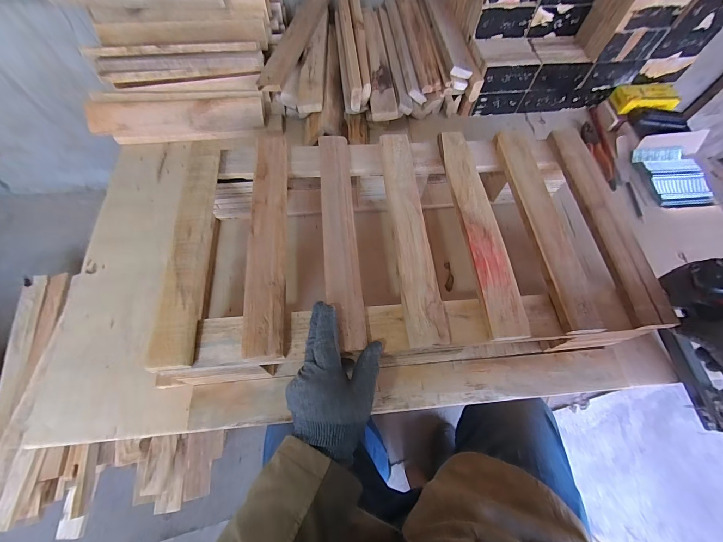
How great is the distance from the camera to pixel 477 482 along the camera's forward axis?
0.474 metres

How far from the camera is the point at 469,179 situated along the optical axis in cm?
48.4

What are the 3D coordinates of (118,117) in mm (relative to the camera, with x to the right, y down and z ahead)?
(-502, -318, 645)

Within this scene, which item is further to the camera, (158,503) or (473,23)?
(158,503)

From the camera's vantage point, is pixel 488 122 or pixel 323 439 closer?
pixel 323 439

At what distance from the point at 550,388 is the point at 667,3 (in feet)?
2.328

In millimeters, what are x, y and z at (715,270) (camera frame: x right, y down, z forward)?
(454, 0, 400)

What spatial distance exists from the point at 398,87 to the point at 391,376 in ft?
1.961

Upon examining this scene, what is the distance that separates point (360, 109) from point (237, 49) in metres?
0.290

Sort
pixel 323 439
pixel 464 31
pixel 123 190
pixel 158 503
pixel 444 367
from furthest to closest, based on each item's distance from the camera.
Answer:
pixel 158 503
pixel 464 31
pixel 123 190
pixel 444 367
pixel 323 439

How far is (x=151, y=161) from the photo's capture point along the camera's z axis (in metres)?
0.653

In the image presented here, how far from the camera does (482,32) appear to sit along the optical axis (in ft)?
2.176

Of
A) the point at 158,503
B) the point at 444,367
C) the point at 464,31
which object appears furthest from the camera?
the point at 158,503

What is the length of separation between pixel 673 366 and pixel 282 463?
61.3 cm

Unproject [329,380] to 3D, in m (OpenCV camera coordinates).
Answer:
(-0.033, 0.114, 0.323)

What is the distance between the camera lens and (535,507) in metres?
0.445

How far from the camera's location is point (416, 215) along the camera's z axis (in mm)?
450

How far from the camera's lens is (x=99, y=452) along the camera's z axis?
76.2cm

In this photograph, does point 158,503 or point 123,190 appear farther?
point 158,503

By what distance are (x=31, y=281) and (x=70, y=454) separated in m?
0.665

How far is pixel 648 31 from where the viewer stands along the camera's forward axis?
1.958 feet

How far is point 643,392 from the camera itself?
1.029 m

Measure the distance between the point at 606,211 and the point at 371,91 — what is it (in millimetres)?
467
